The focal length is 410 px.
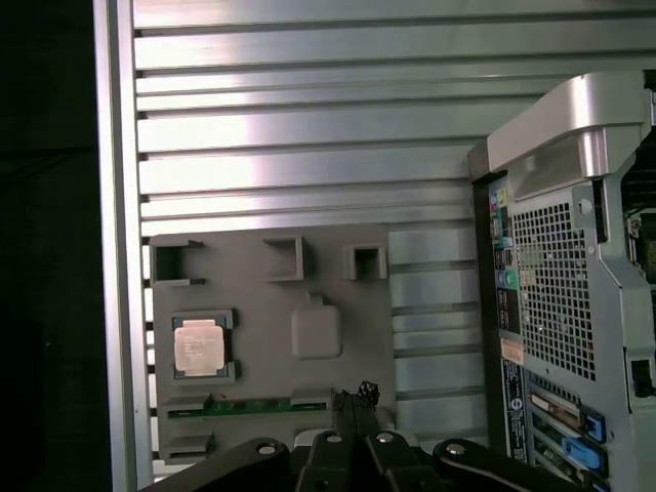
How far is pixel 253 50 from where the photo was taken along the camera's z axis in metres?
0.387

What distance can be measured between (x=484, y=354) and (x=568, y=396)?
95 millimetres

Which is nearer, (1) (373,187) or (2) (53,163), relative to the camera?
(1) (373,187)

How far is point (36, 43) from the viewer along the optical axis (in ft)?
4.057

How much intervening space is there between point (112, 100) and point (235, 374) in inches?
11.10

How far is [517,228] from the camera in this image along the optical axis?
32.7 centimetres

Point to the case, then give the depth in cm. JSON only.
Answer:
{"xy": [555, 255], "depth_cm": 27.7}

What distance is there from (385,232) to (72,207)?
3.862ft

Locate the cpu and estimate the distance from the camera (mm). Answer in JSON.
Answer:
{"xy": [198, 345], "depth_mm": 357}

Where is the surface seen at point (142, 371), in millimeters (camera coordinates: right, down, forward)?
(-171, 112, 376)

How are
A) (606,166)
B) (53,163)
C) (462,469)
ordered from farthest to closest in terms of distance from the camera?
(53,163), (606,166), (462,469)

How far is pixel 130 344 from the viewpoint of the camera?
0.377 metres

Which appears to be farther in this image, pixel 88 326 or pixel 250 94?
pixel 88 326

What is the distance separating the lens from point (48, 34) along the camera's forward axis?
1.238 metres

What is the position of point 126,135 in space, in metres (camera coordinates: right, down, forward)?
(-0.189, -0.110, 0.382)

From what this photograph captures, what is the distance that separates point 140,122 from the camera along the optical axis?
0.383 metres

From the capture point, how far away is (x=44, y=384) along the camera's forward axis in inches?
46.84

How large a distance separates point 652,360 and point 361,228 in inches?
9.13

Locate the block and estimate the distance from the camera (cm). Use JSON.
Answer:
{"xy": [316, 332], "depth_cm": 23.6}

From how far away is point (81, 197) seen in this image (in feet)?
3.990
